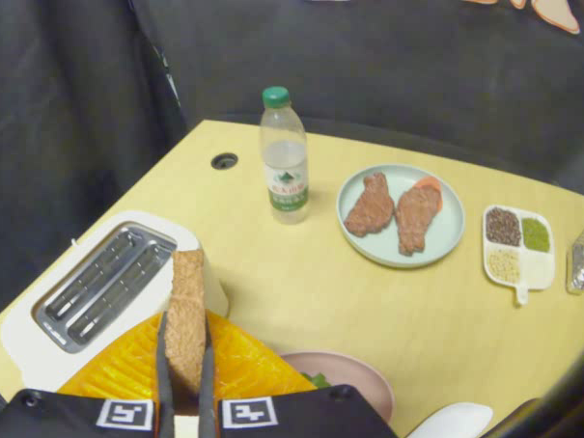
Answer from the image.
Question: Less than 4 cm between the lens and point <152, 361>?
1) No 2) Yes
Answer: 1

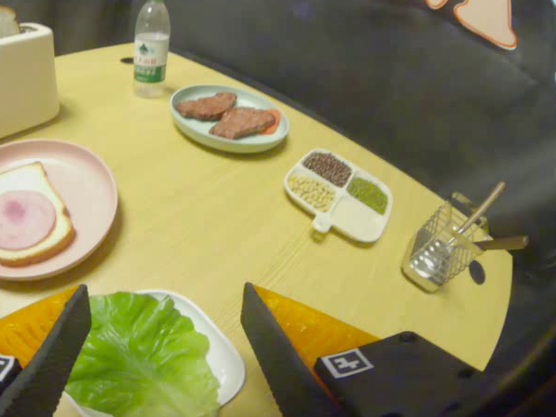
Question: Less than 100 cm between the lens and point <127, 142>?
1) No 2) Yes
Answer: 2

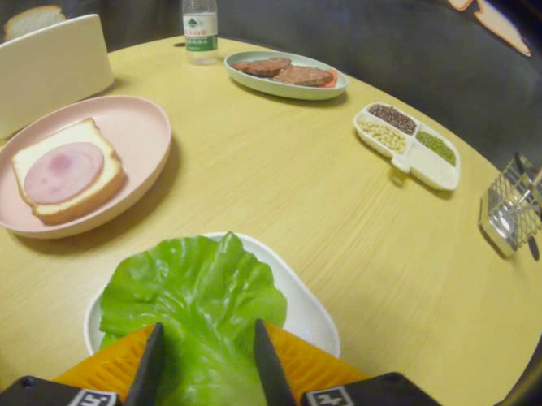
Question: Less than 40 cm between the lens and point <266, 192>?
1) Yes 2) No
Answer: 1

